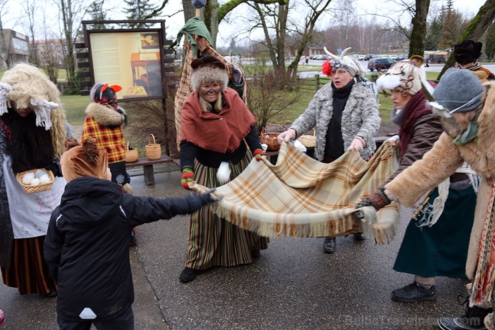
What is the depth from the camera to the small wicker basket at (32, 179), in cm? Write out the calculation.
Opposite edges: (19, 183), (54, 176)
True span parallel to the image plane ≈ 26.8 cm
Span in the image = √((54 - 19)² + (183 - 176)²) = 36 px
Focal length ≈ 390 px
Depth = focal length × true span / span in the image = 390 × 26.8 / 36 = 290.3 cm
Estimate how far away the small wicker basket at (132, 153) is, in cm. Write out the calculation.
Opposite edges: (128, 142), (128, 163)
True span parallel to the image plane ≈ 31.5 cm
Span in the image = 163 - 142 = 21 px
Depth = focal length × true span / span in the image = 390 × 31.5 / 21 = 585.0 cm
